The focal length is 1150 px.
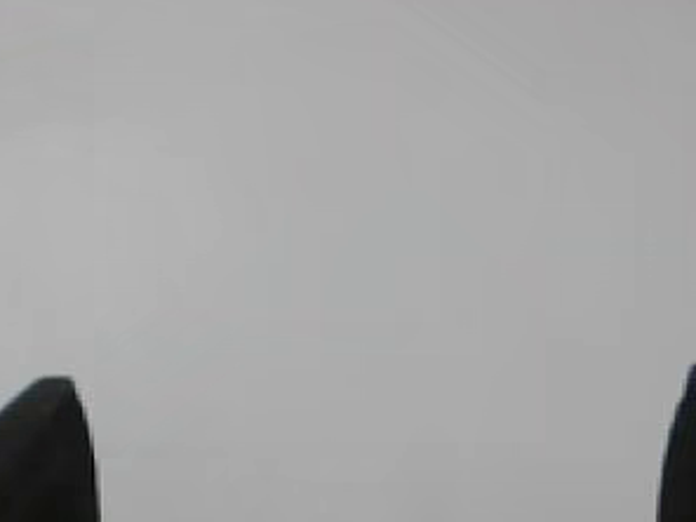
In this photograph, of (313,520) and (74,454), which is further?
(313,520)

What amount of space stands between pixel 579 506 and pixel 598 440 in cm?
1.8

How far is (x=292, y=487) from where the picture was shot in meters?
0.306

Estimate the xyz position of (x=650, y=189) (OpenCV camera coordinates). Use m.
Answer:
(0.086, -0.020, 0.324)

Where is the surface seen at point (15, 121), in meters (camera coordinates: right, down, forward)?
(-0.091, -0.039, 0.322)

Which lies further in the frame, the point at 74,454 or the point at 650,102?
the point at 650,102

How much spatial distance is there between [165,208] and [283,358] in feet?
0.173

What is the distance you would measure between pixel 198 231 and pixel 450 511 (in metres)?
0.101

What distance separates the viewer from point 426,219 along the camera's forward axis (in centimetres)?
32.0

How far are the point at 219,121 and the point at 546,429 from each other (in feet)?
0.406

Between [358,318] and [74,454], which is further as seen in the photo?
[358,318]

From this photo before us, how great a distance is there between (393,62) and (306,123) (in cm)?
3.1

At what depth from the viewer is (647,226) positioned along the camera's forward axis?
0.322 metres

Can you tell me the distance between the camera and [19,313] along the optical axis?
1.025 feet

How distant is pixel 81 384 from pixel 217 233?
53 millimetres

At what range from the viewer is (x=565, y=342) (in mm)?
315

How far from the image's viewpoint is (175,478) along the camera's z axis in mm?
306

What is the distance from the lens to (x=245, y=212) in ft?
1.047

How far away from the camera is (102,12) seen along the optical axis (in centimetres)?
32.8

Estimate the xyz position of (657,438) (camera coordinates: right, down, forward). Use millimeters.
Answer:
(84, 48, 311)

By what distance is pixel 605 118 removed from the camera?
0.327 m
